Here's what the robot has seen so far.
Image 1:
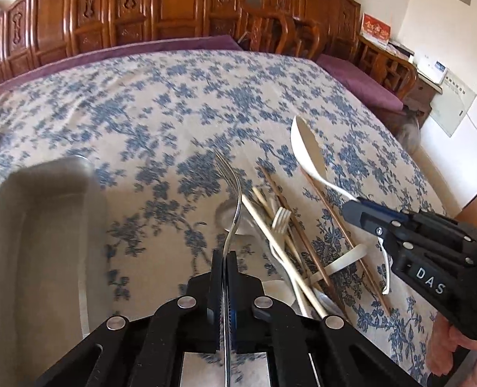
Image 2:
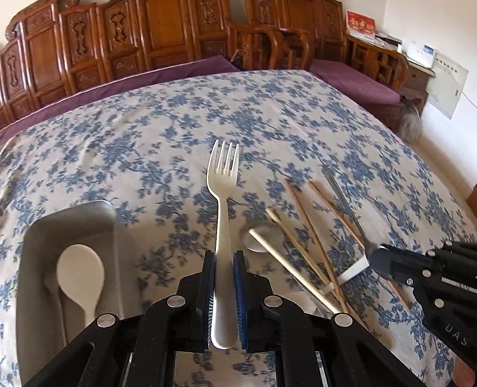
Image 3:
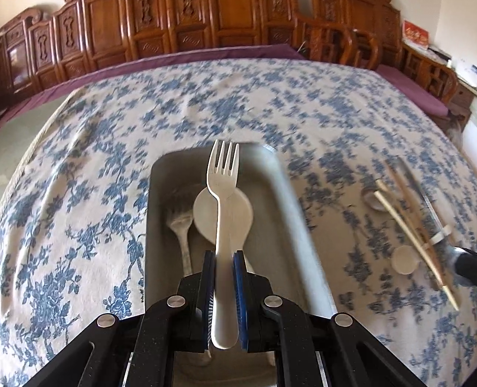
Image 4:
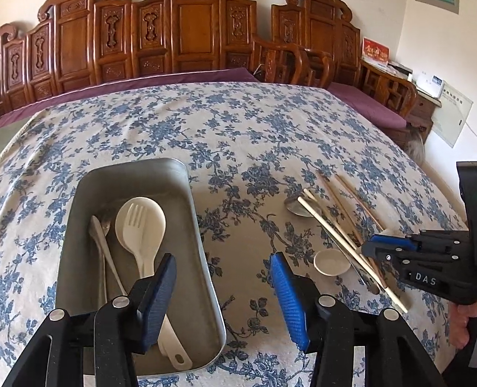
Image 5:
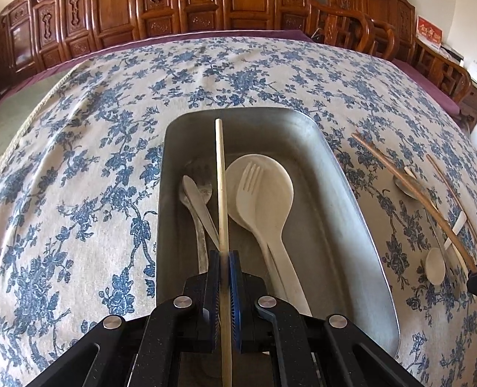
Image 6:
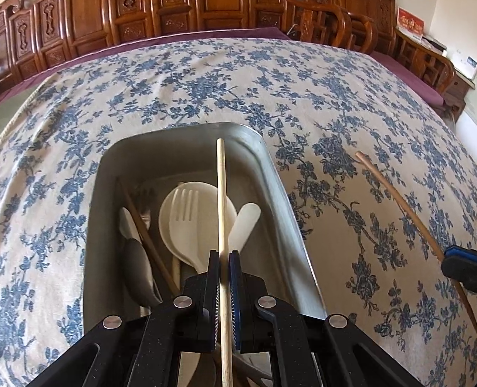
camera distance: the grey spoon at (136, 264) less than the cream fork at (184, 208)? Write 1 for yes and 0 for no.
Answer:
1
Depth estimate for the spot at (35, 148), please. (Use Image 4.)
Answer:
Close to 13.0 inches.
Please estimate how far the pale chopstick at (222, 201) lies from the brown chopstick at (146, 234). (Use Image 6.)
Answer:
Approximately 2.4 inches.
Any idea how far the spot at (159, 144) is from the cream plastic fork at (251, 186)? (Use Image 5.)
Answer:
Roughly 4.8 inches in a straight line.
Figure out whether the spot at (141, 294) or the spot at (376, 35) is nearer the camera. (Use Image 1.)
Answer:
the spot at (141, 294)
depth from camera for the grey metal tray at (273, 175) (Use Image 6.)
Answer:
I'd say 5.9 inches.
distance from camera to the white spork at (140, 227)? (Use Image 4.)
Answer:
Estimated at 8.2 inches.
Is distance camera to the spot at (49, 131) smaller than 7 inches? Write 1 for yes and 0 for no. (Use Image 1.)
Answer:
0
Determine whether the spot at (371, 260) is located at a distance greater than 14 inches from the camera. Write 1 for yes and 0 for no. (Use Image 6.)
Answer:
0
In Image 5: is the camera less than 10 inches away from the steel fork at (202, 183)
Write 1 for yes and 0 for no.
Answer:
1
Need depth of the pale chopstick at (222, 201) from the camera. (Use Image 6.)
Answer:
Depth: 5.6 inches.
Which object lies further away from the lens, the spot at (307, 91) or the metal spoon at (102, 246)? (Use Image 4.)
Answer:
The spot at (307, 91) is farther.
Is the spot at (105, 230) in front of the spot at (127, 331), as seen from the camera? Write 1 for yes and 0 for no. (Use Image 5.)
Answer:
0
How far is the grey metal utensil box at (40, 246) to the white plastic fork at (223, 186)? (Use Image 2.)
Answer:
It's about 8.6 inches.
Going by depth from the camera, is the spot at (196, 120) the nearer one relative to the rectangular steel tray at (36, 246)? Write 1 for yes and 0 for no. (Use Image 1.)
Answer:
0
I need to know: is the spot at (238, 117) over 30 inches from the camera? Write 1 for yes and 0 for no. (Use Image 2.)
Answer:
0
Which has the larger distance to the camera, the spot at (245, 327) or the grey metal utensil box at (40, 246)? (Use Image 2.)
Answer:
The grey metal utensil box at (40, 246) is more distant.
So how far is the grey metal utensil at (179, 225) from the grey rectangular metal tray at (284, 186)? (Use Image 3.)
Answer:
My estimate is 4.1 inches.
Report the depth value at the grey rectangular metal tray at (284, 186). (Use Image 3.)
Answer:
I'd say 8.0 inches.
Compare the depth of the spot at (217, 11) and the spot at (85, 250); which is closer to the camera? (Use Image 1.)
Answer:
The spot at (85, 250) is closer to the camera.
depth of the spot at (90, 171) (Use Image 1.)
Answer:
That's 6.8 inches.
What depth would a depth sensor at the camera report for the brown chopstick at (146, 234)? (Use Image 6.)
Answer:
It's roughly 6.0 inches from the lens.
